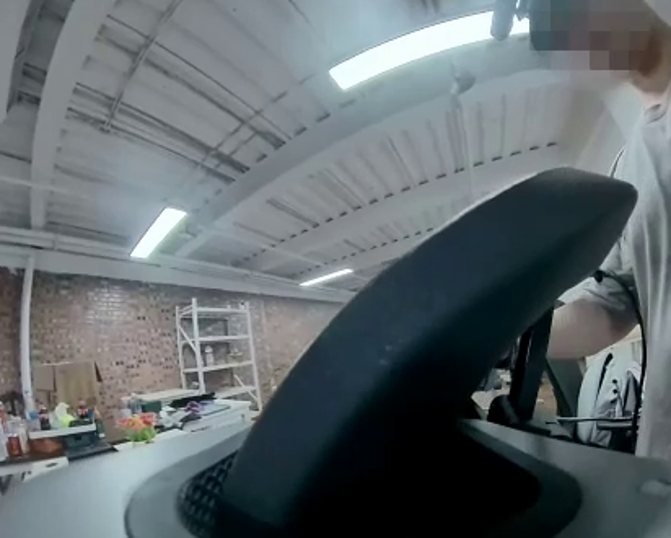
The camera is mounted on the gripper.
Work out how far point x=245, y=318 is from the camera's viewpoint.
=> In camera coordinates, point x=245, y=318 has a depth of 15.1 ft.
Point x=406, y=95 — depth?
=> Point x=406, y=95 is at a depth of 5.5 ft.
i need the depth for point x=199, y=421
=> From where the picture was taken, point x=199, y=421 is about 4.4 ft away.
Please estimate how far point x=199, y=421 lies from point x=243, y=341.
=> The actual distance between point x=199, y=421 and point x=243, y=341 is close to 10.3 ft.
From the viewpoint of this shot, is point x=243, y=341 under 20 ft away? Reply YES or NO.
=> YES
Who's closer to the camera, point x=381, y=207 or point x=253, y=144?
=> Between point x=381, y=207 and point x=253, y=144, the one that comes first in depth is point x=253, y=144.
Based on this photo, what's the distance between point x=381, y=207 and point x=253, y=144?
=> The Euclidean distance from point x=381, y=207 to point x=253, y=144 measures 6.4 ft.
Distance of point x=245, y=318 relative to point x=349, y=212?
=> As the crow flies, point x=349, y=212 to point x=245, y=318 is 9.2 ft.
